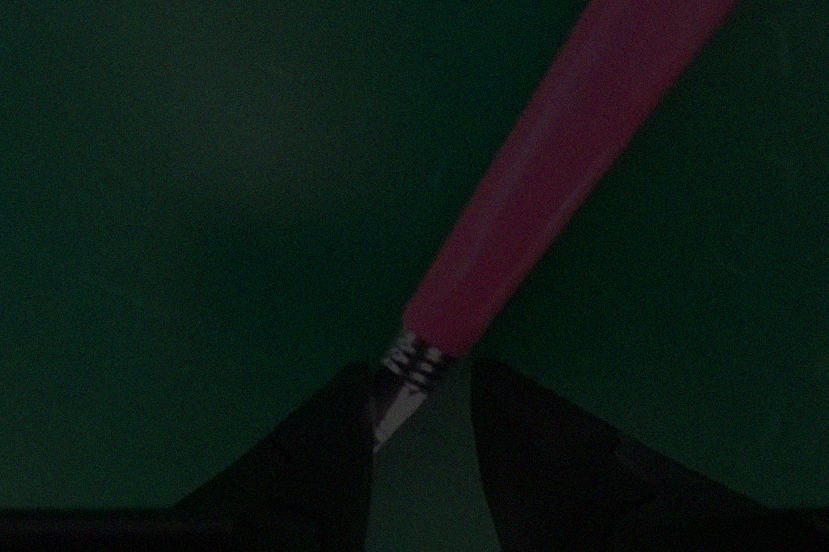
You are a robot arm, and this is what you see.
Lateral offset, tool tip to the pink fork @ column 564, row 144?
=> 20 mm to the right, approximately.
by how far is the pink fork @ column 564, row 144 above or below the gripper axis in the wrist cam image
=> 43 mm up in the wrist view.
